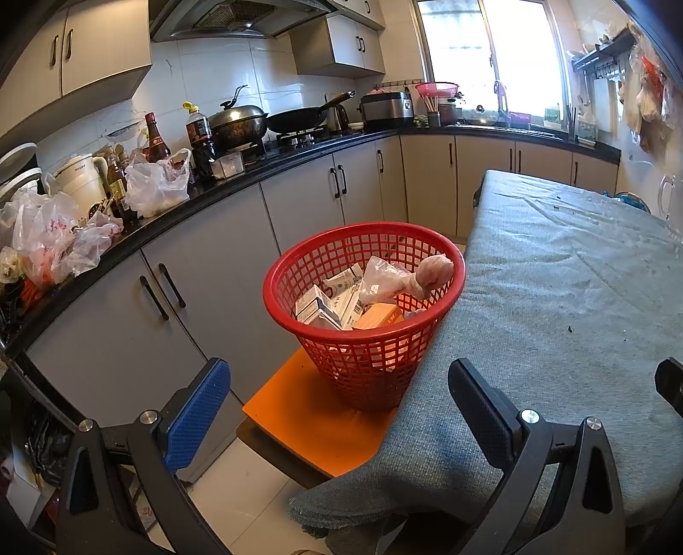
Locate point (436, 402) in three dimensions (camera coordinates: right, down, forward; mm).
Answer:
(56, 69, 135)

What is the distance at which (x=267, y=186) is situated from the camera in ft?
2.397

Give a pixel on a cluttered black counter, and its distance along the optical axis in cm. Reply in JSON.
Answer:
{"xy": [170, 213], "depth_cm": 49.8}

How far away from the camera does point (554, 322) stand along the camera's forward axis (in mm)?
157

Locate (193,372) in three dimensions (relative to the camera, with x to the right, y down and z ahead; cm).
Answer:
(-40.9, 24.6, 62.2)

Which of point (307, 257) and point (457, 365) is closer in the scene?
point (457, 365)

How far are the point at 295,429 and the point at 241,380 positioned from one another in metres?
0.558

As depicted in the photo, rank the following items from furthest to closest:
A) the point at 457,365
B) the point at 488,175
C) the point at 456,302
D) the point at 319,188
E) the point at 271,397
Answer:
the point at 319,188 → the point at 488,175 → the point at 271,397 → the point at 456,302 → the point at 457,365

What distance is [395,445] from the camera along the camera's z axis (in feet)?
0.387

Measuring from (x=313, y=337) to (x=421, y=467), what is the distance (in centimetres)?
12.2

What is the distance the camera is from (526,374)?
132 millimetres

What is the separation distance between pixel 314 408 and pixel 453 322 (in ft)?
0.780

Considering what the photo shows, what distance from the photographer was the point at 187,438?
6.5 cm

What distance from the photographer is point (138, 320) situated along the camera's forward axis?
47.3 cm

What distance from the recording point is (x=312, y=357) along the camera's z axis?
0.269 meters

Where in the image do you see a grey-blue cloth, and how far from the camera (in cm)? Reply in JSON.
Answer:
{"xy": [555, 299], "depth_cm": 17.7}

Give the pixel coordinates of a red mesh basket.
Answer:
(363, 316)

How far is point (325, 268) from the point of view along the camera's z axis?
1.175 ft

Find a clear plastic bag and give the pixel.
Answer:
(384,278)

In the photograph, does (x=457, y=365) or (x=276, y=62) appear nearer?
(x=457, y=365)

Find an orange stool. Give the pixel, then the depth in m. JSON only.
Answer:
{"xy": [307, 427], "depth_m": 0.310}

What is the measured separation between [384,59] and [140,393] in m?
2.508
